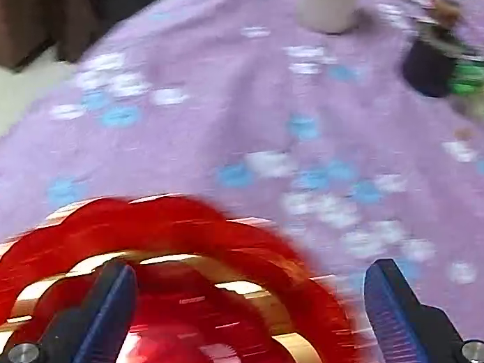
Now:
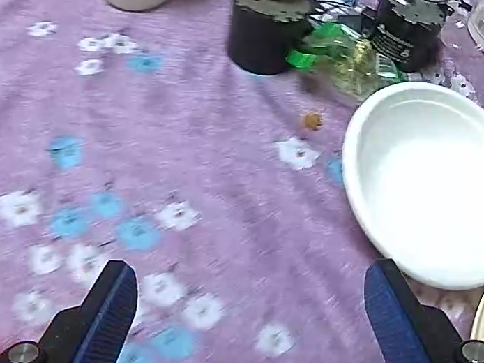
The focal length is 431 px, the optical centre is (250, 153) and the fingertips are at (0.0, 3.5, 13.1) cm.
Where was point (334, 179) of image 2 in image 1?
out of view
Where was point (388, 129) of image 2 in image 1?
out of view
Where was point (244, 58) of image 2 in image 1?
[418, 81]
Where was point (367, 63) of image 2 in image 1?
out of view
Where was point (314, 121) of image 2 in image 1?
[466, 132]
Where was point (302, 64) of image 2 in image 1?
[463, 91]
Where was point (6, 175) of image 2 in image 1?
[256, 137]
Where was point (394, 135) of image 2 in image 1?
out of view
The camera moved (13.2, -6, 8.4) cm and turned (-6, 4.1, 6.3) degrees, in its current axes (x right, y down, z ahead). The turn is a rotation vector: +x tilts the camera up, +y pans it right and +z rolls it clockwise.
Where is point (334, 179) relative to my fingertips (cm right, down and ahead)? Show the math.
Same point in image 1: out of view, so can't triangulate
Depth ≈ 28.0 cm
Right of the camera = (x − centre x) × depth ÷ focal length = (334 − 250) × 28.0 ÷ 431 = 5.5 cm
Down from the camera = (y − centre y) × depth ÷ focal length = (179 − 153) × 28.0 ÷ 431 = 1.7 cm
Offset = (right, down, depth) − fingertips = (5.5, 1.7, 28.0) − (0.0, 3.5, 13.1) = (5.5, -1.8, 14.9) cm
Between the fingers? no
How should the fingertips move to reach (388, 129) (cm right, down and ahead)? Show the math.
Same point in image 1: out of view, so can't triangulate
Depth ≈ 26.7 cm
Right of the camera ≈ 8.9 cm
Down from the camera ≈ -1.6 cm
Offset = (right, down, depth) − fingertips = (8.9, -1.6, 26.7) − (0.0, 3.5, 13.1) = (8.9, -5.1, 13.6) cm
Between the fingers? no
